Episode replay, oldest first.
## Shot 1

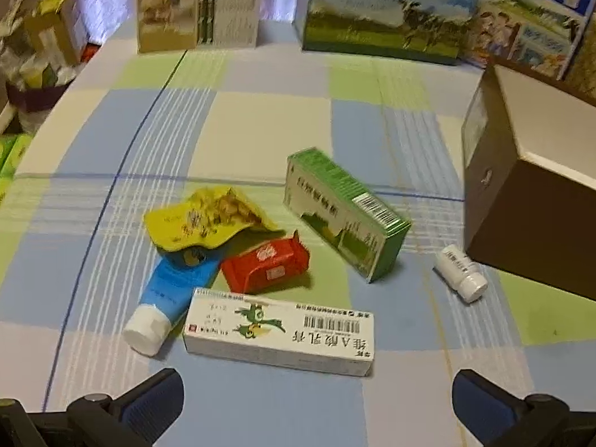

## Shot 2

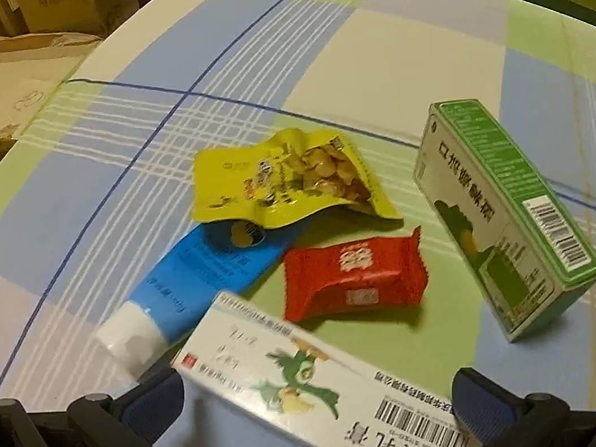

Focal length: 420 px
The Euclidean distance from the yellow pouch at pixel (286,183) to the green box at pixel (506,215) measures 10.9 cm.
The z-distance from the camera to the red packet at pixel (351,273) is 17.8 cm.
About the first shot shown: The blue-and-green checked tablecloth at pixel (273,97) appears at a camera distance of 49.5 cm.
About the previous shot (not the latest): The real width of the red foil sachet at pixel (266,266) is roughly 3.4 cm.
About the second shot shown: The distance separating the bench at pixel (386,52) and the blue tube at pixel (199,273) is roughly 23.8 cm.
